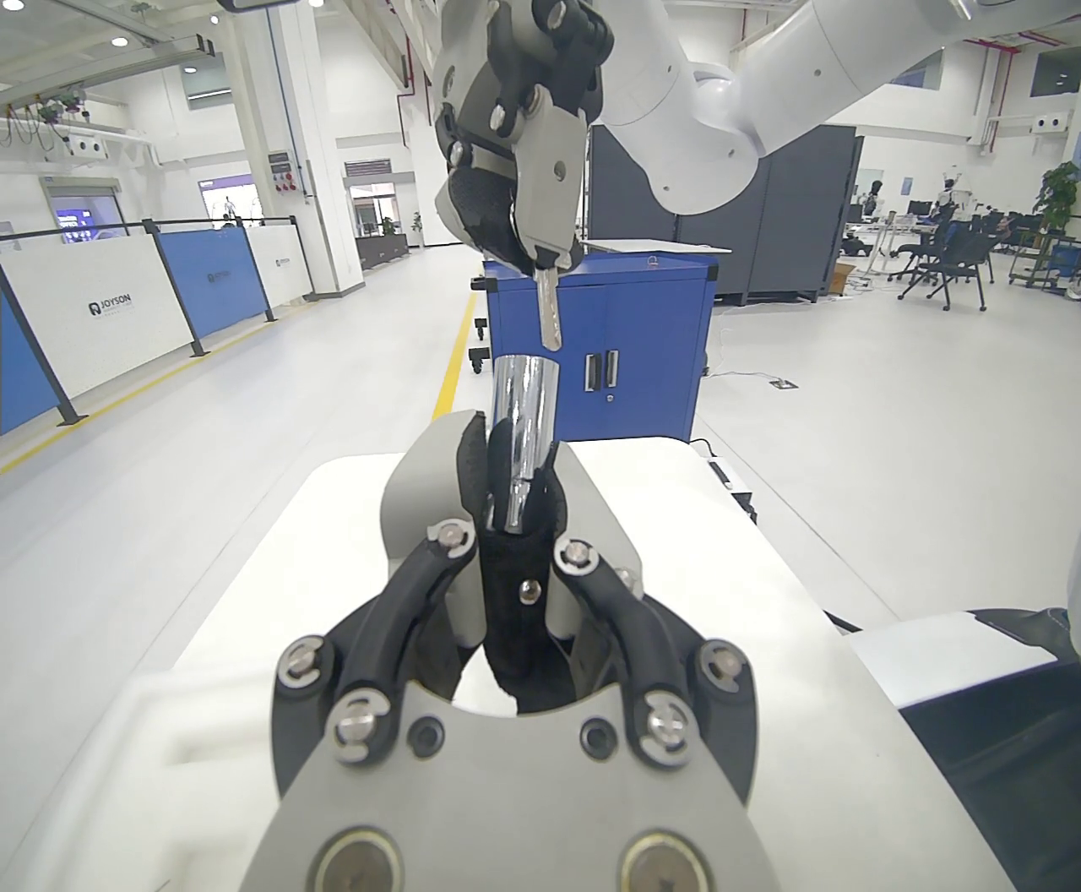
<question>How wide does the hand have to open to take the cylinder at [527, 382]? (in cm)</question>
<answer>1.7 centimeters</answer>
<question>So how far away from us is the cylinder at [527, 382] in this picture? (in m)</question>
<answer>0.115 meters</answer>
